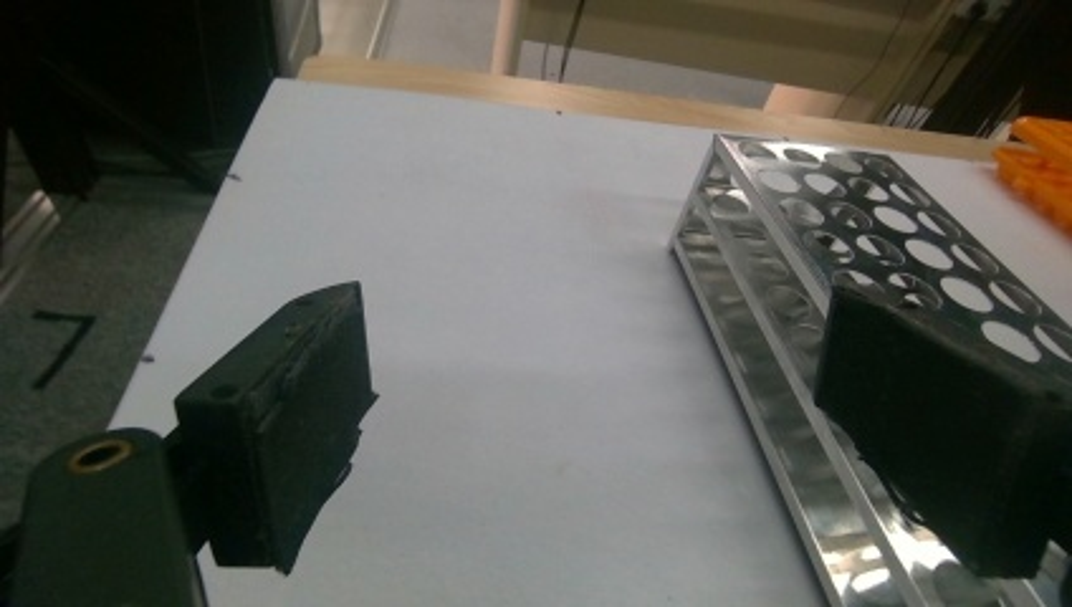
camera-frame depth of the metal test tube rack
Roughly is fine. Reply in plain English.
Around 25cm.

